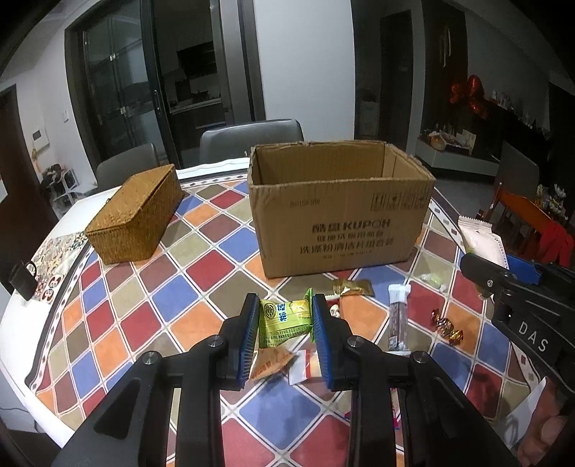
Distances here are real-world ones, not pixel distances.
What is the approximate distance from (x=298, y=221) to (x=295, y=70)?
1.29 m

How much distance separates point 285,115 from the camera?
124.5 cm

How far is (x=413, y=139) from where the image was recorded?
2.12 metres

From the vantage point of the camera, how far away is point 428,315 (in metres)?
0.25

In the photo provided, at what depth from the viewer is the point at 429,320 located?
0.797 feet

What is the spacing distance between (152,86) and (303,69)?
1.04 meters

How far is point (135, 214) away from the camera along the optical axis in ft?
1.07

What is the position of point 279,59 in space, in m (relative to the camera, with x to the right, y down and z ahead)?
(-0.030, -1.099, 0.980)

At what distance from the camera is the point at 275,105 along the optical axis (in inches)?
47.07

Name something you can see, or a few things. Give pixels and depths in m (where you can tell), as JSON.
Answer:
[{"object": "green snack packet", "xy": [283, 323], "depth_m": 0.108}, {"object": "open cardboard box", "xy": [341, 222], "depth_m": 0.254}, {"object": "gold packet", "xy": [354, 287], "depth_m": 0.287}, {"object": "brown bar", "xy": [398, 316], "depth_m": 0.241}, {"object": "checkered tablecloth", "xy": [201, 273], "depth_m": 0.340}, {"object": "white pouch", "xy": [481, 240]}]

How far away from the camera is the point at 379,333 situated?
244 mm

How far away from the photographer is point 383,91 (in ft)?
8.31

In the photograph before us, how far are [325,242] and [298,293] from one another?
0.270 ft

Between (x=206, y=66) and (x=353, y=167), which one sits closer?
(x=353, y=167)

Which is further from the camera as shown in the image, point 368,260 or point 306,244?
point 368,260

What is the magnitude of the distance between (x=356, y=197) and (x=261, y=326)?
0.582ft

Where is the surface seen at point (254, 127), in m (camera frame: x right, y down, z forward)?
(-0.103, -0.405, 0.687)

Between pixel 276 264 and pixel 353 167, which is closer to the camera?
pixel 276 264
